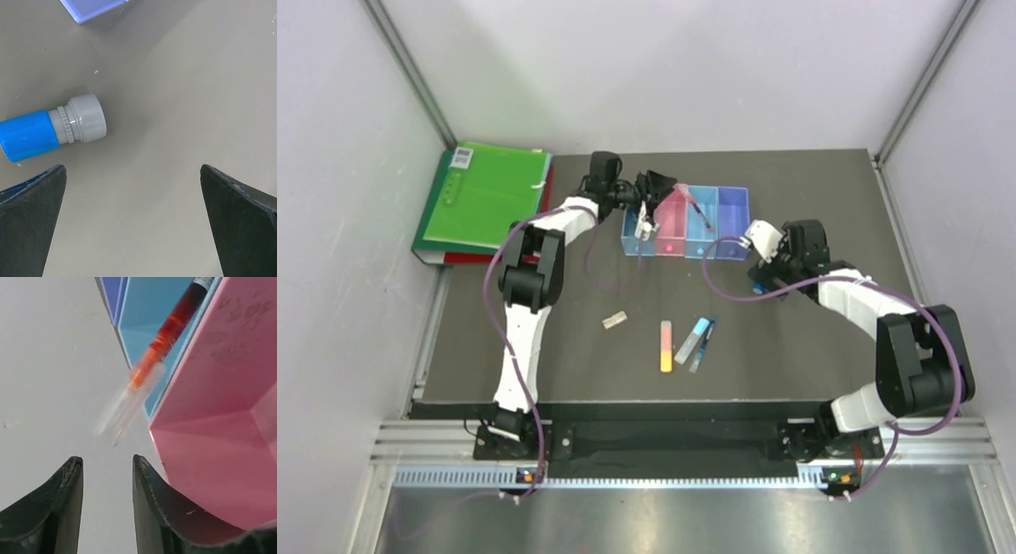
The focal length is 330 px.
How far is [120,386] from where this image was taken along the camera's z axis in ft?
1.493

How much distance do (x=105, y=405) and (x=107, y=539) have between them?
0.170m

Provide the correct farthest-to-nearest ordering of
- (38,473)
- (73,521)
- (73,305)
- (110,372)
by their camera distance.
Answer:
1. (73,305)
2. (110,372)
3. (38,473)
4. (73,521)

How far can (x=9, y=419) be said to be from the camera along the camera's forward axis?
1.310 ft

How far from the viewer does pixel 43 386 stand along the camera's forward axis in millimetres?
433

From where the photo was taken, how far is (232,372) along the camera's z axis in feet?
0.539

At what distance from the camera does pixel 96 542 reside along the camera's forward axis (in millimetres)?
343

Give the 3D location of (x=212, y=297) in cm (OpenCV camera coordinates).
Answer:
(2.5, -4.0, 11.7)

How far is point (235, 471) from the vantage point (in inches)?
7.57

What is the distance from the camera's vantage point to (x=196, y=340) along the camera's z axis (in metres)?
0.132

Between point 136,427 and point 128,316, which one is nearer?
point 128,316

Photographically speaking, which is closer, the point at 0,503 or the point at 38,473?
the point at 0,503

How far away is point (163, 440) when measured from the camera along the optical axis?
0.191m

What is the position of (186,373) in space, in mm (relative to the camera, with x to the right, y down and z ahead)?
(21, -19, 152)

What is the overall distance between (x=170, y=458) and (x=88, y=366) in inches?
12.01

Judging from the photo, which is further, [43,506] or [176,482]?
[176,482]

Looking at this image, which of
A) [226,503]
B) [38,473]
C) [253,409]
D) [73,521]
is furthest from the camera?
[38,473]

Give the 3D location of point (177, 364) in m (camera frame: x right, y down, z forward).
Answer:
(0.017, -0.022, 0.149)

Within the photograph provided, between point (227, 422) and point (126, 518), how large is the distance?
20.1 centimetres

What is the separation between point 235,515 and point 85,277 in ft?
1.652

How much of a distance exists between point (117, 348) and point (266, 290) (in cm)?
38.3

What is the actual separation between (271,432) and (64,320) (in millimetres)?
391

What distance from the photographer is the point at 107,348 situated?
487 mm
